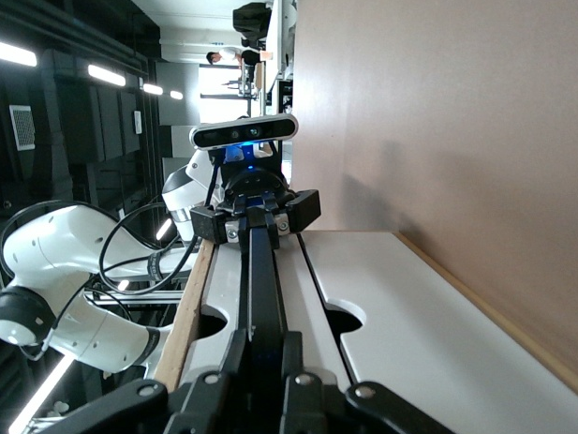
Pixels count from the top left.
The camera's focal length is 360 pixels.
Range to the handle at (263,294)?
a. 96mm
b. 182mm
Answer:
b
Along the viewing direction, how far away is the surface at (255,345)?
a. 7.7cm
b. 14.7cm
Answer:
b
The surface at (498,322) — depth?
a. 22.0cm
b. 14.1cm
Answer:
a
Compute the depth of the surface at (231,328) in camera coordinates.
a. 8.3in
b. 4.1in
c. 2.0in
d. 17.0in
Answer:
a
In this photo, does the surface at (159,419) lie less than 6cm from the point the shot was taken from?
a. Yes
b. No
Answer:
b
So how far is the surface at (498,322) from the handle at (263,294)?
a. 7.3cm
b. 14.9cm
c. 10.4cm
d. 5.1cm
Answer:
b
